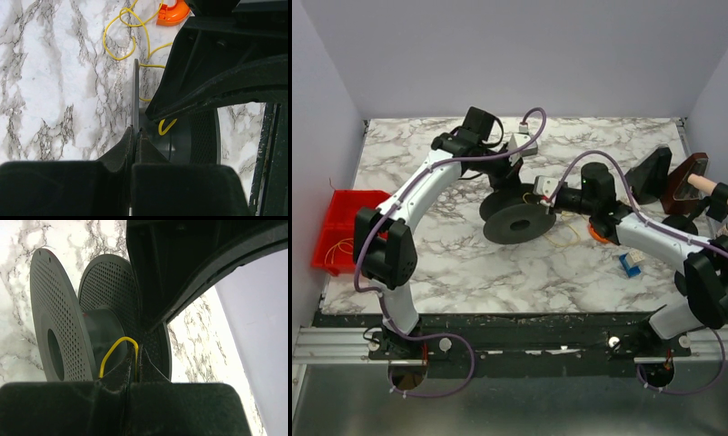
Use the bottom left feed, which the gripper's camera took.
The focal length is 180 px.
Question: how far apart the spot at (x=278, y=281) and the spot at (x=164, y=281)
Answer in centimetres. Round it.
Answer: 47 centimeters.

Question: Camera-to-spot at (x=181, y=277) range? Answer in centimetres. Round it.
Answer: 11 centimeters.

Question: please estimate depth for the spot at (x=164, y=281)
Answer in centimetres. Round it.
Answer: 12 centimeters.

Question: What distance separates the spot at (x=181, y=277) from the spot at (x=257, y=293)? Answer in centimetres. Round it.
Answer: 49 centimeters.

